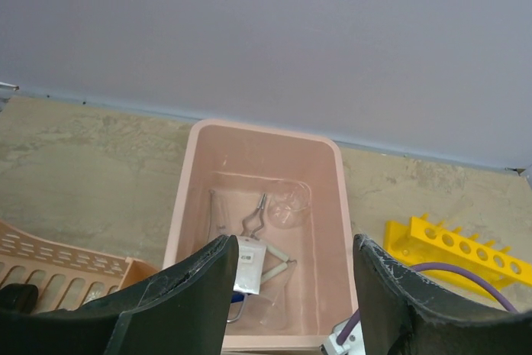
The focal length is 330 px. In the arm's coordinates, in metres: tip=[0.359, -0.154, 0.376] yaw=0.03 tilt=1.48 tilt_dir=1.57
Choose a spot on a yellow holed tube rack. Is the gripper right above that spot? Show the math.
Yellow holed tube rack: at (420, 243)
Spot straight below the gripper: (239, 341)
Error right in the image ~ 0.272 m
Error up in the image ~ 0.174 m
Image right, in the arm's axes = (cos(yaw), sin(yaw)) = (cos(0.03), sin(0.03)) = (1.000, 0.030)
Image up, in the arm's axes = (-sin(yaw), cos(yaw)) = (-0.030, 1.000)
Move = error right * image right + error up * image up = 0.272 * (1.000, 0.030) + 0.174 * (-0.030, 1.000) = (0.267, 0.182) m
Target = tip + move = (0.359, -0.154) + (0.267, 0.182) = (0.626, 0.028) m
Distance to move = sqrt(0.267**2 + 0.182**2) = 0.323 m
Lined up (within 0.02 m)? 0.323 >= 0.02, so no
